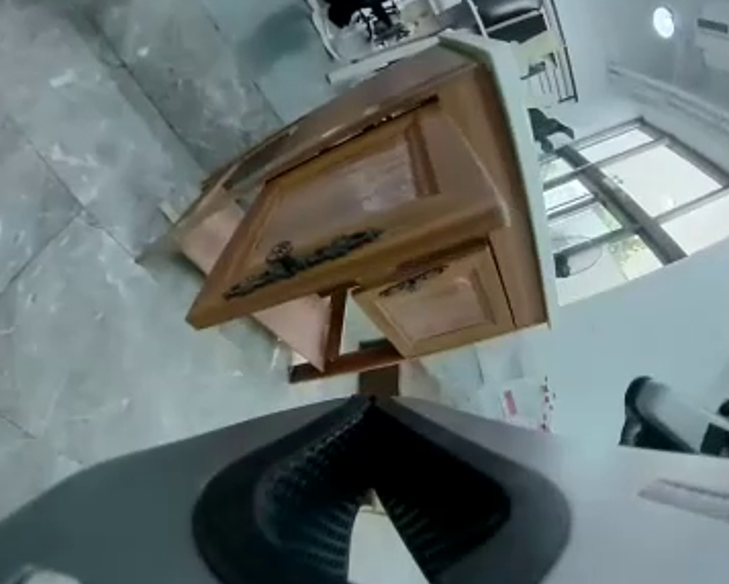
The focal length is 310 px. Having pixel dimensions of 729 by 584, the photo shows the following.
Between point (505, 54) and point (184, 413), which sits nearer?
point (505, 54)

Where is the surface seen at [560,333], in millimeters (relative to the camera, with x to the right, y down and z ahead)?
(1900, 444, 2731)

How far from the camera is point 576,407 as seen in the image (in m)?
2.318

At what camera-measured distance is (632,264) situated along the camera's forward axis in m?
2.985

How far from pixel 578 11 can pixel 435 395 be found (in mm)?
6671

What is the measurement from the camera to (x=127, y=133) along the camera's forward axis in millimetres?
583

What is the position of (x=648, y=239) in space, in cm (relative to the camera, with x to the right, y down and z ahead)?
(348.8, -54.6, 296.4)

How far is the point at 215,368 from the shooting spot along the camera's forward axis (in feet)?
2.333

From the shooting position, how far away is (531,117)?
166.3 cm

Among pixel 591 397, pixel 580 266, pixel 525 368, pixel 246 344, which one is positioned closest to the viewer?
pixel 246 344

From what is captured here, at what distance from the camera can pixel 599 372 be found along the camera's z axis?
2.354 m

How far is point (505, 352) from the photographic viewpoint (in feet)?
9.575

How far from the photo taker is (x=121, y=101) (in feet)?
1.848

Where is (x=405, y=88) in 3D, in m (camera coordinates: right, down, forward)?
(0.053, -0.260, 0.344)

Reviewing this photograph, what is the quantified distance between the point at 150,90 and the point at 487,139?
2.756 ft

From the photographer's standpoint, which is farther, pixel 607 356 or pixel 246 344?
pixel 607 356

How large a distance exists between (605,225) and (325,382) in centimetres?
427.4

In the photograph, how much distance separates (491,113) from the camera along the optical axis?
0.336m

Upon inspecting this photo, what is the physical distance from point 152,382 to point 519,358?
300.2 cm

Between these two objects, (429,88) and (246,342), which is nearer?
(429,88)

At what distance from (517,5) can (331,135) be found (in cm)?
164.8

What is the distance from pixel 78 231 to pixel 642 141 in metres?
6.687

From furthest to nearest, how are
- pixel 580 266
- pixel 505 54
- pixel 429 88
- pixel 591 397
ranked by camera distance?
pixel 580 266 > pixel 591 397 > pixel 429 88 > pixel 505 54
